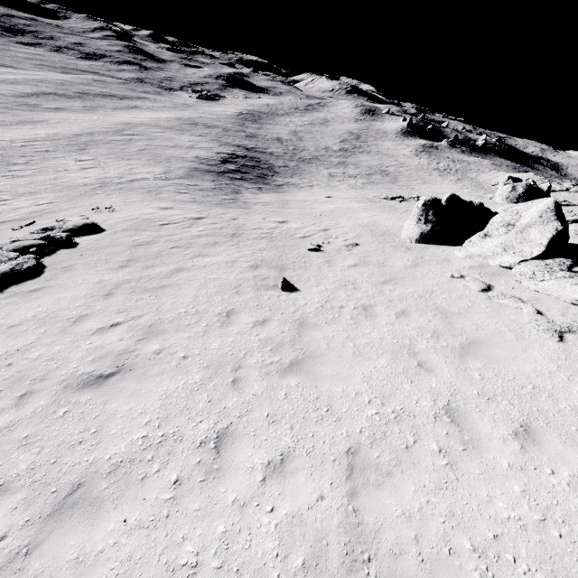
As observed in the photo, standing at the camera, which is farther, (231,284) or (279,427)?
(231,284)

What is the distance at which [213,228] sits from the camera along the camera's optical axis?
16641 millimetres

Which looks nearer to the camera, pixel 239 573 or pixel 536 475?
pixel 239 573

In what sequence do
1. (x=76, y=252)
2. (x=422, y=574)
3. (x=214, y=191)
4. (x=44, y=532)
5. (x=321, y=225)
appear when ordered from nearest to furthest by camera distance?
(x=422, y=574) < (x=44, y=532) < (x=76, y=252) < (x=321, y=225) < (x=214, y=191)

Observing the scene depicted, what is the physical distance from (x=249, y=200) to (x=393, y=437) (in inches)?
926

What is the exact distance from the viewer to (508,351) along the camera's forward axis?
690 cm

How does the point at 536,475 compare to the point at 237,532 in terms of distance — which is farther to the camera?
the point at 536,475

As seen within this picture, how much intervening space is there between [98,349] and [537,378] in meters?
9.94

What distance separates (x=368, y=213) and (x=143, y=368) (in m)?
21.6

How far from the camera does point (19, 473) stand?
4480mm

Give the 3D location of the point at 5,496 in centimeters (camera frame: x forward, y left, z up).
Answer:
(420, 411, -301)

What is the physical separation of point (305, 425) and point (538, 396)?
4.60 m

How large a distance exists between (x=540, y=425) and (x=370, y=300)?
17.1ft

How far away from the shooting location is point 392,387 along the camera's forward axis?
6.02 meters

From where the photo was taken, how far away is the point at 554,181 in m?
53.9

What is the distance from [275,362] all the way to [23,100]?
86496mm

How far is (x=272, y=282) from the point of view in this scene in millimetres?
10750

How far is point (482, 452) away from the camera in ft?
15.4

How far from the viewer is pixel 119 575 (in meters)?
3.44

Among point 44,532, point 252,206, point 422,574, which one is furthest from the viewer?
point 252,206

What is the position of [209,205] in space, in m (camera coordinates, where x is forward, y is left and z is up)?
(21.66, 5.99, 6.26)

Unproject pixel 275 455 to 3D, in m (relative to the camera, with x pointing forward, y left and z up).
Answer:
(4.73, 0.21, -2.73)

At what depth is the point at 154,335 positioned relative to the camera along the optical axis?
25.1 ft
